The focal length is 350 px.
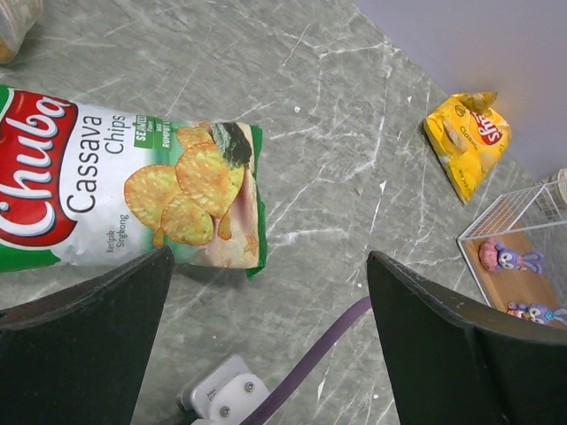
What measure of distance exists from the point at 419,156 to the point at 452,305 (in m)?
0.558

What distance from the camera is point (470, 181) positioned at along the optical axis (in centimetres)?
61.4

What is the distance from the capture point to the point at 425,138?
0.616m

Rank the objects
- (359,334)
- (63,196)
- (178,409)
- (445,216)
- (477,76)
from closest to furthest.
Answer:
1. (63,196)
2. (178,409)
3. (359,334)
4. (445,216)
5. (477,76)

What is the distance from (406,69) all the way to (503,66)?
0.172 m

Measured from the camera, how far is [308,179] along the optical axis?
469 millimetres

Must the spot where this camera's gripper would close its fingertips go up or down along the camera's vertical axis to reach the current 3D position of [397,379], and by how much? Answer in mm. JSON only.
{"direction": "down", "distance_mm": 35}

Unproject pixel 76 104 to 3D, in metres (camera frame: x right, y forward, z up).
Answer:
(-0.170, 0.284, 0.091)

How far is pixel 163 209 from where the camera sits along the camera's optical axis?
277 mm

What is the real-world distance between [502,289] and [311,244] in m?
0.401

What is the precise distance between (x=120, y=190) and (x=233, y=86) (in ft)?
0.781

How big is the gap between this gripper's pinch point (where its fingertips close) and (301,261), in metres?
0.291

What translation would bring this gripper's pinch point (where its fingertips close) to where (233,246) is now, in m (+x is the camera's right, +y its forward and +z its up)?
(-0.038, 0.163, -0.011)

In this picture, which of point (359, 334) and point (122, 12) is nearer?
point (122, 12)

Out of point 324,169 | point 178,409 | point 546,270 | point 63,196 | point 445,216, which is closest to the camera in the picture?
point 63,196

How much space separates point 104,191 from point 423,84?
60.3 cm

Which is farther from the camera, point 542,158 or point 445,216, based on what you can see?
point 542,158

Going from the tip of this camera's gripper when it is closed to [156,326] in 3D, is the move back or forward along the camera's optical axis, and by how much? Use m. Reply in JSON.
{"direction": "back", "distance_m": 0.020}

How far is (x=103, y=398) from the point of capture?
0.307ft

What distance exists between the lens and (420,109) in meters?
0.628

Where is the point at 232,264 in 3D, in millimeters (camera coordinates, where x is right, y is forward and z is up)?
(-46, 318, -45)

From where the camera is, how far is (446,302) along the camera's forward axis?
8.9 cm

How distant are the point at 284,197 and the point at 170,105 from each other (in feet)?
0.570

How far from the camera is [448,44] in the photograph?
61.7 cm

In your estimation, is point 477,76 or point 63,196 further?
point 477,76

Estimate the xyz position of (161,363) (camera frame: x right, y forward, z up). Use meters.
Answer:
(-0.117, 0.334, -0.144)

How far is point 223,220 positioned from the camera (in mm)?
304
